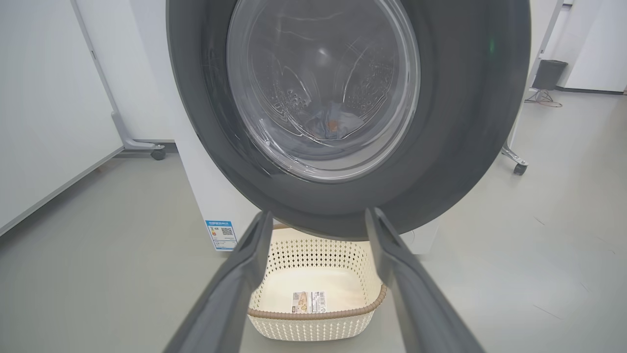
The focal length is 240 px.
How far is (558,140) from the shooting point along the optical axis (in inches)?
58.80

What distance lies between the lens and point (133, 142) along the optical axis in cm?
119.1

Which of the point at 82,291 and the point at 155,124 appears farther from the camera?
the point at 155,124

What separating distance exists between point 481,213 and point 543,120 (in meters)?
1.474

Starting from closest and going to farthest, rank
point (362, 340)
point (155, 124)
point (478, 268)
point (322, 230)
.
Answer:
point (322, 230) → point (362, 340) → point (478, 268) → point (155, 124)

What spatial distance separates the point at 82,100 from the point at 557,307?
1.829m

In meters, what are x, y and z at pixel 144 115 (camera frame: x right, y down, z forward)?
(-0.826, -0.350, 1.141)

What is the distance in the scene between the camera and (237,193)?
532mm

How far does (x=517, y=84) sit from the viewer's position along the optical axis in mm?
204

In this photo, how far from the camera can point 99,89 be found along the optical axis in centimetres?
103.4

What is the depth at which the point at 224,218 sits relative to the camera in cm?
57.7

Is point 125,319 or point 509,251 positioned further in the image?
point 509,251

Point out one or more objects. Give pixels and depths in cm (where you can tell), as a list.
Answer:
- light blue garment (338,122)
- cream basket (313,321): 40.3 cm

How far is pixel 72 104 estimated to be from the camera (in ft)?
2.990

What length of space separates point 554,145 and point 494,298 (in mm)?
1406

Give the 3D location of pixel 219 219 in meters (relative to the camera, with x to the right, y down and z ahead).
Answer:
(-0.231, 0.077, 0.580)

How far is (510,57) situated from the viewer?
197 millimetres

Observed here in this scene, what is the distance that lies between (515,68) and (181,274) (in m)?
0.684
